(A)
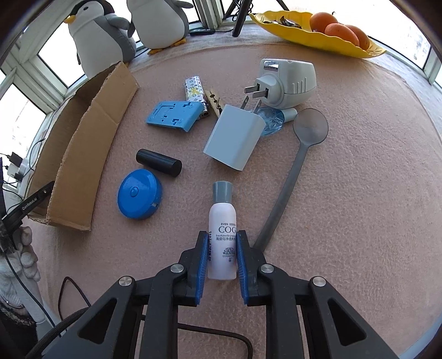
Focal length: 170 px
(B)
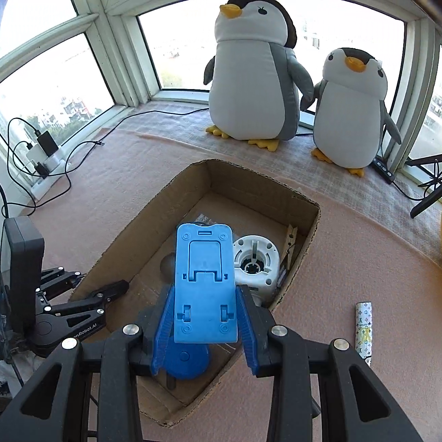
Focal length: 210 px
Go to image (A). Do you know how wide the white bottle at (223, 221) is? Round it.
0.02 metres
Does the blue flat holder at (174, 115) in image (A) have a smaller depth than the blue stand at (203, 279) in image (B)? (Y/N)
N
